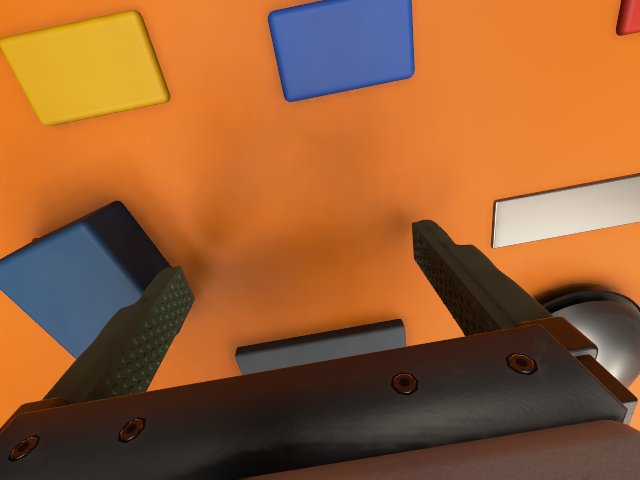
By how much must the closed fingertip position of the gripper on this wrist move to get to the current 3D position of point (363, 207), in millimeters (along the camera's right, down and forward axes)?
(34, -28, 17)

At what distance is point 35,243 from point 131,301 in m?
0.05

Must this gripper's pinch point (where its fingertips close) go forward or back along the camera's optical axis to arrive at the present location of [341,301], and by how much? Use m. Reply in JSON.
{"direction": "forward", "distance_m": 0.042}

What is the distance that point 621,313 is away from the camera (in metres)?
0.18

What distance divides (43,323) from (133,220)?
6.3cm

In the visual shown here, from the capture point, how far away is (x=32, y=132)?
0.14 m

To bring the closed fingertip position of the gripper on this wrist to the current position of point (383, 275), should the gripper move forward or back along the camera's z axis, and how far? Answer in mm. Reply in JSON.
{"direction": "forward", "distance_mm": 36}

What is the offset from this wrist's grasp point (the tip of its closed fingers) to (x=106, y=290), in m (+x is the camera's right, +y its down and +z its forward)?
(-0.089, 0.013, -0.007)

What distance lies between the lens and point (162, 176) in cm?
15.6

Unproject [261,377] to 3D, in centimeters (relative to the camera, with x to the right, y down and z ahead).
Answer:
(-1.2, 2.8, 6.3)

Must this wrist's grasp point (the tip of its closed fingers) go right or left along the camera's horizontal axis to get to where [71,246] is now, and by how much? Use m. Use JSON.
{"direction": "left", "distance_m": 0.097}

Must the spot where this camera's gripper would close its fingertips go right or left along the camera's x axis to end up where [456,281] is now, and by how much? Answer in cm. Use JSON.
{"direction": "right", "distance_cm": 5.5}

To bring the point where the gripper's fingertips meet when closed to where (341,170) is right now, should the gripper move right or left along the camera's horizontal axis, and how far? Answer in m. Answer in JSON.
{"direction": "right", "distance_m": 0.021}

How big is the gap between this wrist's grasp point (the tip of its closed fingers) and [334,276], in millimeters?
41

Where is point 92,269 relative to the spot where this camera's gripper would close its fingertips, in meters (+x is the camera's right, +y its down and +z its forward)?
(-0.092, 0.003, -0.012)

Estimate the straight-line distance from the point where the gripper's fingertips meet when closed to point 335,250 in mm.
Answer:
33

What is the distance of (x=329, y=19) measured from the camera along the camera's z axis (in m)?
0.13

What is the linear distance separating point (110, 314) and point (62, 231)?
44 millimetres

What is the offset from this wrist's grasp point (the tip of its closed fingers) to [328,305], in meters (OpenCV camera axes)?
(0.015, 0.030, 0.043)

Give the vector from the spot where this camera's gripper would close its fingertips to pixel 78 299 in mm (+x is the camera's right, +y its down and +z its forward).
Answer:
(-102, 17, -6)
